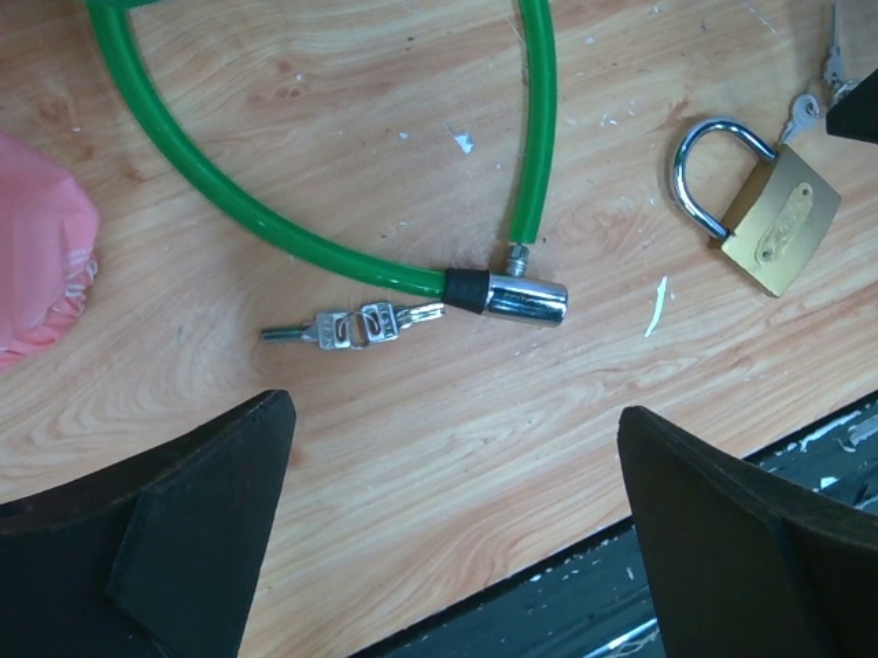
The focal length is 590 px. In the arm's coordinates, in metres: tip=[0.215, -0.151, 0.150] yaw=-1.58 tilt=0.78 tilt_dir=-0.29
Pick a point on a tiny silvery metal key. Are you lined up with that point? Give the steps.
Tiny silvery metal key: pixel (342, 329)
Where the gripper would land if it went straight down: (381, 337)
Gap right in the picture ≈ -0.018 m
Gap up in the picture ≈ 0.004 m
Picture right, in the arm's axes = (cos(yaw), sin(yaw)) = (cos(-1.58), sin(-1.58)) = (-0.009, -1.000)
Picture up, in the arm's axes = (-sin(yaw), cos(yaw)) = (1.000, -0.009)
Move = gap right × picture right + gap up × picture up = -0.018 × (-0.009, -1.000) + 0.004 × (1.000, -0.009) = (0.004, 0.018) m
Goal = tip + move = (0.215, -0.151) + (0.004, 0.018) = (0.219, -0.133) m
Distance to move = √(0.004² + 0.018²) = 0.018 m
Lined up (within 0.02 m)? 0.018 < 0.02, so yes
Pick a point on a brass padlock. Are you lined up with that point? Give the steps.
Brass padlock: pixel (771, 229)
Where the gripper would land if it went straight down: (381, 337)
Gap right in the picture ≈ 0.204 m
Gap up in the picture ≈ 0.056 m
Picture right, in the arm's axes = (cos(yaw), sin(yaw)) = (cos(-1.58), sin(-1.58)) = (-0.009, -1.000)
Picture up, in the arm's axes = (-sin(yaw), cos(yaw)) = (1.000, -0.009)
Move = gap right × picture right + gap up × picture up = 0.204 × (-0.009, -1.000) + 0.056 × (1.000, -0.009) = (0.054, -0.205) m
Goal = tip + move = (0.215, -0.151) + (0.054, -0.205) = (0.269, -0.356) m
Distance to move = √(0.054² + (-0.205)²) = 0.212 m
Lined up (within 0.02 m)? 0.212 ≥ 0.02, so no
